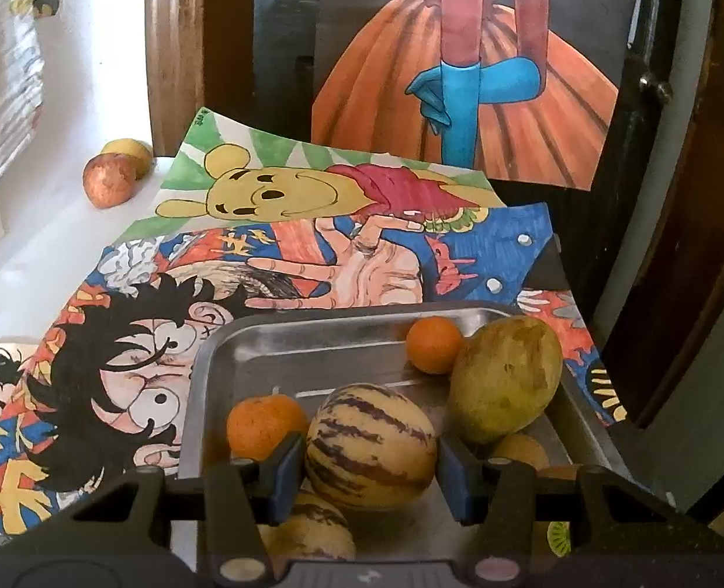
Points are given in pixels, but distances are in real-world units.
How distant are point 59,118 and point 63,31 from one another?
0.346 ft

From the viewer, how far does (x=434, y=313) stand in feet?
0.872

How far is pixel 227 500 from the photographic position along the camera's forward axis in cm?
7.7

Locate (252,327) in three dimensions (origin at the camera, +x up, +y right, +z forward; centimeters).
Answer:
(-1.9, -6.4, 24.6)

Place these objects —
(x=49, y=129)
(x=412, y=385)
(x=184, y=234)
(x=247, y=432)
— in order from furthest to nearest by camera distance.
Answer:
(x=49, y=129) → (x=184, y=234) → (x=412, y=385) → (x=247, y=432)

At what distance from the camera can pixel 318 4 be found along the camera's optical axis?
589 millimetres

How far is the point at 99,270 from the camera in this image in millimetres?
310

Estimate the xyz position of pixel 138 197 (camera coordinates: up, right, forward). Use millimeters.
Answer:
(113, -247, 429)

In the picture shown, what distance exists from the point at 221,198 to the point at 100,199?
13.7 centimetres

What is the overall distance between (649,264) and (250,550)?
0.999 metres

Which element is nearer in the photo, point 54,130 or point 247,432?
point 247,432

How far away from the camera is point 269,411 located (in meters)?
0.179

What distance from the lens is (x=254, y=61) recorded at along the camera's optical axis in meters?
0.635

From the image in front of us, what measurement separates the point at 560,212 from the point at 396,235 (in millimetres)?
694

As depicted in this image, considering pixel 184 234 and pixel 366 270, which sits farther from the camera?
pixel 184 234

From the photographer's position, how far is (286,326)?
0.251 metres

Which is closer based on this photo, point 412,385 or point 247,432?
point 247,432

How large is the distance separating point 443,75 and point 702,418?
76.6 centimetres

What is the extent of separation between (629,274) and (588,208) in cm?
19.4

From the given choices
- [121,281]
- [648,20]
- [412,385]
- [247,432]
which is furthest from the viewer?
[648,20]

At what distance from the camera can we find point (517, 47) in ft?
2.144

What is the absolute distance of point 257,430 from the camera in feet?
0.566

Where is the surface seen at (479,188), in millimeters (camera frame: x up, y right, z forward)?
(127, 138, 494)
